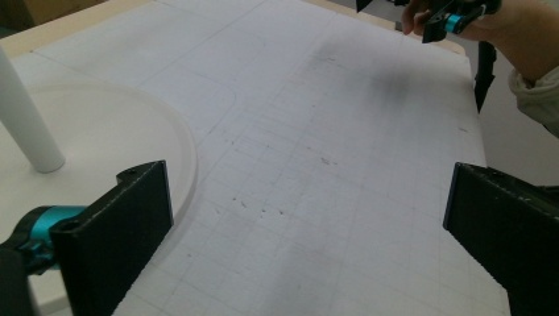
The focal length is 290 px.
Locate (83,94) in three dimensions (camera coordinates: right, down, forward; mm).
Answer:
(-182, -60, 264)

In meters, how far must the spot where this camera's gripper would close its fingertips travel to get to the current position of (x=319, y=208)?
0.131

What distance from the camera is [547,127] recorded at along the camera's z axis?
1.275 ft

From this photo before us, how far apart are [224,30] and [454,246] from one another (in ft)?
1.283

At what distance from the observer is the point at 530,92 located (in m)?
0.367

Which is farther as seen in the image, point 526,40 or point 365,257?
point 526,40

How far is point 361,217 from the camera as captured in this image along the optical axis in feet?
0.783

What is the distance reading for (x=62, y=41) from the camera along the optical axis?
0.332 metres

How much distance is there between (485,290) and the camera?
214 millimetres

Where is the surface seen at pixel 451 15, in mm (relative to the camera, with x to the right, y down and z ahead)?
(168, -140, 277)

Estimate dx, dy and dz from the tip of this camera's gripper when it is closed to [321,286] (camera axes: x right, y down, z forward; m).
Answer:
(0.019, 0.080, 0.081)

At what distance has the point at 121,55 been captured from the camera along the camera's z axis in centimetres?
33.3

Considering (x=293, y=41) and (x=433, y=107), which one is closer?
(x=433, y=107)

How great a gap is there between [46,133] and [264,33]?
328mm

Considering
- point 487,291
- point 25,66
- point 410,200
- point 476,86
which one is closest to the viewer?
point 487,291

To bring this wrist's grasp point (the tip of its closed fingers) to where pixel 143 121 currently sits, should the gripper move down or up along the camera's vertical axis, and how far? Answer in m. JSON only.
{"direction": "up", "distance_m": 0.040}

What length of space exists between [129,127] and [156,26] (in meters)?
0.215

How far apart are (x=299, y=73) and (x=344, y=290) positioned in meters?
0.274

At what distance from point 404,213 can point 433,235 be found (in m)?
0.028

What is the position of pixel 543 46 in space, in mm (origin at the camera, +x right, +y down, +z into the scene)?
(320, -135, 345)

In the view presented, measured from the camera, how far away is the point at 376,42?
0.489 metres

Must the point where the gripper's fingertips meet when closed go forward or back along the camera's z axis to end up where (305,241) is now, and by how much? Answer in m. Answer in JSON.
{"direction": "forward", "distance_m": 0.101}

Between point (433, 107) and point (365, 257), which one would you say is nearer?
point (365, 257)

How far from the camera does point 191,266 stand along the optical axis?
0.188 m

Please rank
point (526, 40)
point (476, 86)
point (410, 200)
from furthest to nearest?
point (476, 86), point (526, 40), point (410, 200)

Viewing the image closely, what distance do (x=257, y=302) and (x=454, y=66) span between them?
0.498 m

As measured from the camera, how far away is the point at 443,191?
0.277 metres
